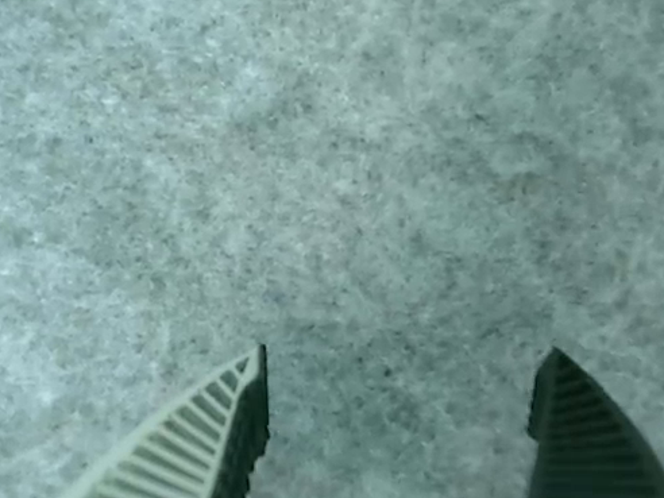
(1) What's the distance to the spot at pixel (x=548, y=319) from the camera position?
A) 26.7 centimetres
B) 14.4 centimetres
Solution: B
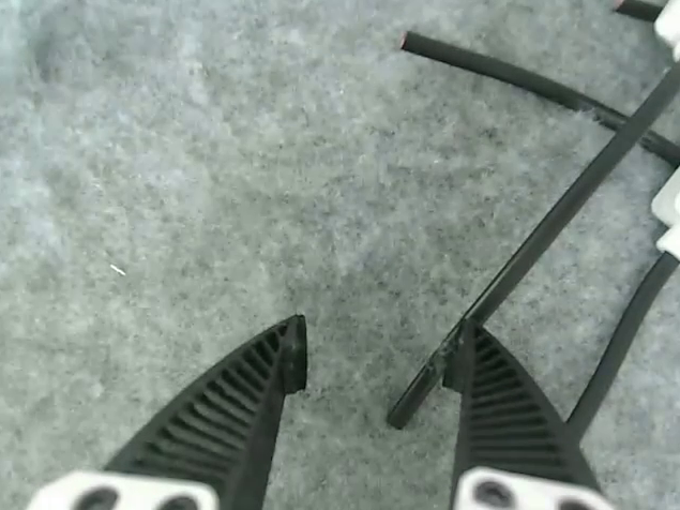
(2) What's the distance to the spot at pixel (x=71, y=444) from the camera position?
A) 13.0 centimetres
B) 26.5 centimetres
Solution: A
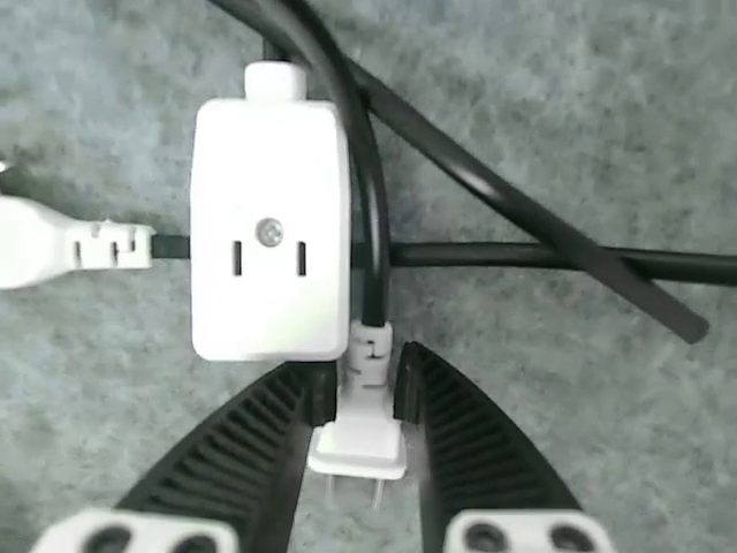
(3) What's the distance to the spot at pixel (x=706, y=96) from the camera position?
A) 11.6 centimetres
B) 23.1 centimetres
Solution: A
